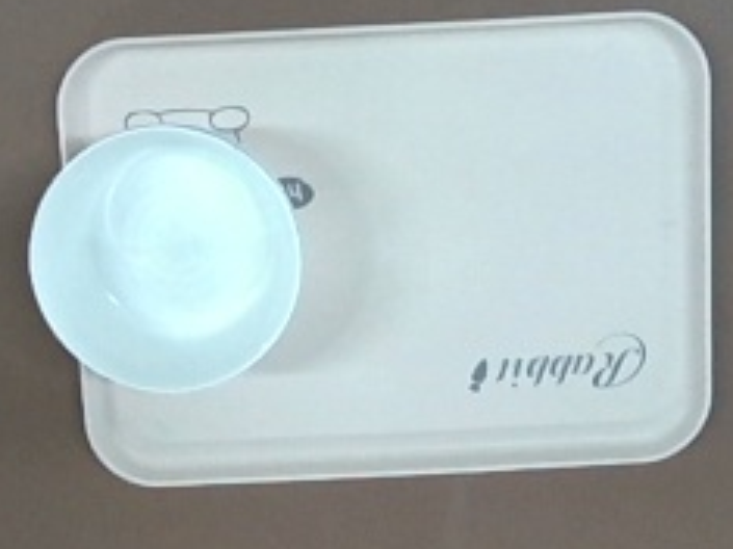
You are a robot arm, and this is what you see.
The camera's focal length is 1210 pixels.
Suppose a toy car drives from the bowl at (166, 263) straight to the photo's left side. Does it have to cross the middle of the photo?
(A) no (B) yes
Answer:
A
Which half of the picture would contain the bowl at (166, 263), left or right, after a flip that keeps the left and right edges where they are?
(A) right (B) left
Answer:
B
